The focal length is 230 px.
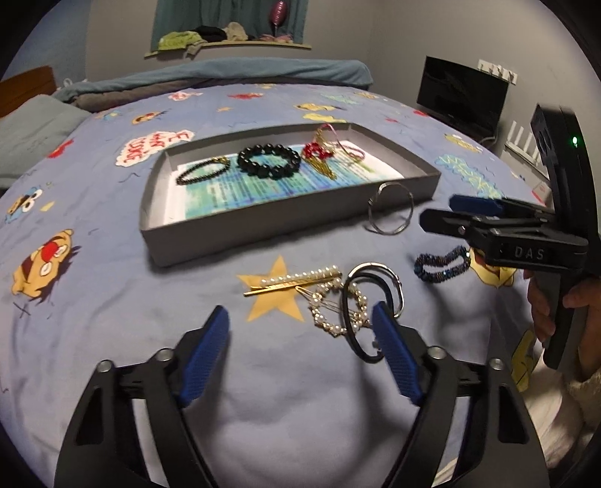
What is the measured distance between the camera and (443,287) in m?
0.163

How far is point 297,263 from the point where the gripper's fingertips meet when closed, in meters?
0.042

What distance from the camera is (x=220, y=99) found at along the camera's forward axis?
1.986 ft

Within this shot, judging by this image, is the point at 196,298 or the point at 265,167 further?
the point at 265,167

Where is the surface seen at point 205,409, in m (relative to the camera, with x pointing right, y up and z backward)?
(-0.052, -0.089, -0.096)

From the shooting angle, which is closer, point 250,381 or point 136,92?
point 250,381

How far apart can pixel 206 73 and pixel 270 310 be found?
1.188m

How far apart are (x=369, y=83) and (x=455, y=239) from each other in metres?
1.305

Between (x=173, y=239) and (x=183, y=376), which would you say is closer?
(x=183, y=376)

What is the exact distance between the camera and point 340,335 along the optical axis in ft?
0.448

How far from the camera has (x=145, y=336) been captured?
0.112 m

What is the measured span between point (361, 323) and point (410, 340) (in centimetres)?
6.5

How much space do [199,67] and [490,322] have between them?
1.314m

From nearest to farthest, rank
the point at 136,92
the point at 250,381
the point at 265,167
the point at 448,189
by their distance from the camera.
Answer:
the point at 250,381 → the point at 265,167 → the point at 448,189 → the point at 136,92

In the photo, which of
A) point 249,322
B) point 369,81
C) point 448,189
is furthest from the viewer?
point 369,81

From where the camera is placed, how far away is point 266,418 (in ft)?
0.325

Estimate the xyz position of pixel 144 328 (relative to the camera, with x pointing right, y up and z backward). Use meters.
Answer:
(-0.098, -0.051, -0.115)

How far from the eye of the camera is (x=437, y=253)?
0.602ft

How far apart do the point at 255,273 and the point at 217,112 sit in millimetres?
514

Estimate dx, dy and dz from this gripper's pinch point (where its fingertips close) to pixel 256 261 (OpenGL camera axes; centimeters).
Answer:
(-3.1, 2.6, -3.2)

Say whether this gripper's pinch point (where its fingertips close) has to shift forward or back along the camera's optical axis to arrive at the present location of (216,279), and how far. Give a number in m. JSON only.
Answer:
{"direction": "forward", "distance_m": 0.019}

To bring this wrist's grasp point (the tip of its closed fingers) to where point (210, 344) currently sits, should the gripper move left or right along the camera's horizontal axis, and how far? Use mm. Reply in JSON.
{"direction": "left", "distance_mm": 38}

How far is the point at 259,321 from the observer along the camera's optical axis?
13.6cm

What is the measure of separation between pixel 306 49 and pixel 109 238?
8.272ft

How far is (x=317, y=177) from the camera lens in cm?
25.6

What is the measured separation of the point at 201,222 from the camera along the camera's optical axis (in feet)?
0.459

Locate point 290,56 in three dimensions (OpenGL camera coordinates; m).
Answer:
(-0.098, 1.902, -1.711)
